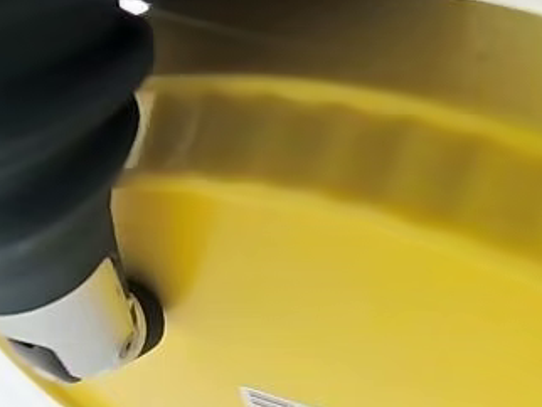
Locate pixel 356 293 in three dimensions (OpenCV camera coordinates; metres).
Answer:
(0.014, 0.015, 0.089)

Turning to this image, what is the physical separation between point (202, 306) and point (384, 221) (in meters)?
0.057

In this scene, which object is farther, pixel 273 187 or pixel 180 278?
pixel 180 278

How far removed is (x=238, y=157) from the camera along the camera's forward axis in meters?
0.073

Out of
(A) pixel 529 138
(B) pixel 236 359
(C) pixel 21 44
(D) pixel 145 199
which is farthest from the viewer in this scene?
(B) pixel 236 359

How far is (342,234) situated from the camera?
0.077 metres

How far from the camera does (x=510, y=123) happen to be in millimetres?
67

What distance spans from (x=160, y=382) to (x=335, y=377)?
0.208ft

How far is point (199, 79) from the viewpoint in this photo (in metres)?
0.076

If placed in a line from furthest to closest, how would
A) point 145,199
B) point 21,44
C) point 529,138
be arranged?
1. point 145,199
2. point 529,138
3. point 21,44

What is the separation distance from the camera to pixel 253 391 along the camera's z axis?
0.138 m

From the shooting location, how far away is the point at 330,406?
130mm

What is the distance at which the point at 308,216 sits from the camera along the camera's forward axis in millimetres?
74

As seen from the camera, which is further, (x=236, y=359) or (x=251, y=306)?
(x=236, y=359)

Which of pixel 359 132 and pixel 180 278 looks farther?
pixel 180 278

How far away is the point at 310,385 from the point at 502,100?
0.267 feet

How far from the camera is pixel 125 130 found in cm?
6.4

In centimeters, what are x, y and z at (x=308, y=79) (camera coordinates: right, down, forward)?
(0.5, -1.6, 7.2)

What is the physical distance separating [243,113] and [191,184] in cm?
1.2

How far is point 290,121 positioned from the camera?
72 mm

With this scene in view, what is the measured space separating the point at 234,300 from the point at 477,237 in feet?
0.174

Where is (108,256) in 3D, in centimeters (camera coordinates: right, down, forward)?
(-2.4, 0.8, 7.8)

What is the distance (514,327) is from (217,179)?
0.164 feet
